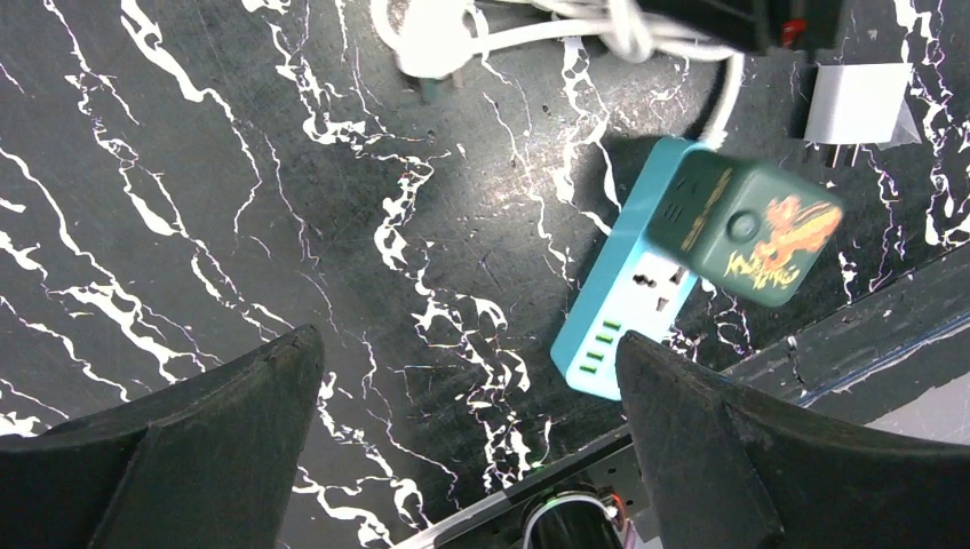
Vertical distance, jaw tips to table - 5.8 inches.
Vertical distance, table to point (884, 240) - 0.0 inches.
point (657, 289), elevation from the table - 1.3 inches.
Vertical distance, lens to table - 10.9 inches.
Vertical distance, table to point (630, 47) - 0.9 inches.
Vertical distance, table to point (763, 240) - 3.6 inches.
